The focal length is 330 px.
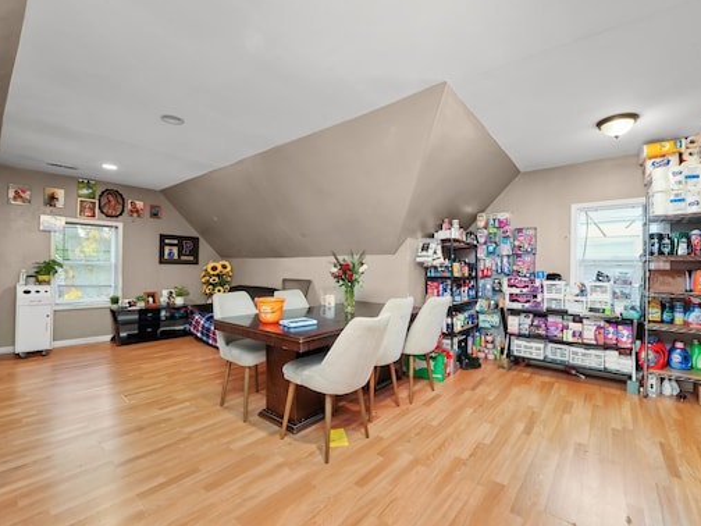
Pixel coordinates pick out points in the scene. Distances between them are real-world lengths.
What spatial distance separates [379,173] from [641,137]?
103 inches

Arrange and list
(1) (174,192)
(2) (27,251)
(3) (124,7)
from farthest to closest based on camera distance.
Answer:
1. (1) (174,192)
2. (2) (27,251)
3. (3) (124,7)

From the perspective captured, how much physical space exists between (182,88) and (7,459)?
282cm

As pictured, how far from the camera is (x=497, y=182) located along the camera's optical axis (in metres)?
4.33

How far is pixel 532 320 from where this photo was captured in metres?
4.03

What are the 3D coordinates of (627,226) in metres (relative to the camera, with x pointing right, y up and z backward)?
(3.23, 0.43, -3.85)

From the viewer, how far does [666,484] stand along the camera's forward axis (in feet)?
6.30

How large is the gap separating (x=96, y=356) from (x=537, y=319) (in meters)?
5.72

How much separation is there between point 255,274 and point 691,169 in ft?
19.3

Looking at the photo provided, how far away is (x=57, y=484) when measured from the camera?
1.94m

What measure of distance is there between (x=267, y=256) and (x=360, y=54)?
422 cm

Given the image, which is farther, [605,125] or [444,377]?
[444,377]

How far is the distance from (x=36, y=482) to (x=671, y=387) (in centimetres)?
517

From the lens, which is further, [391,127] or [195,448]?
[391,127]

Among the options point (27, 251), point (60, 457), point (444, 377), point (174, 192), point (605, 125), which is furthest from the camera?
point (174, 192)

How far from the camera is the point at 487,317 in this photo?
14.7ft

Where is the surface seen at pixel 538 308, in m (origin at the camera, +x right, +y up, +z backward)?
(2.26, -0.54, -3.97)

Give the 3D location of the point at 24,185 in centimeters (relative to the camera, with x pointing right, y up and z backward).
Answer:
(-460, 109, -480)

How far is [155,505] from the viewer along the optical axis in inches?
69.7

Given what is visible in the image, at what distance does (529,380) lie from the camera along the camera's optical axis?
3.69 metres

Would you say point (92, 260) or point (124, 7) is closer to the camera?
point (124, 7)

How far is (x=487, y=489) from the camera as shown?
1.90m

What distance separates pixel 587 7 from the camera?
69.3 inches
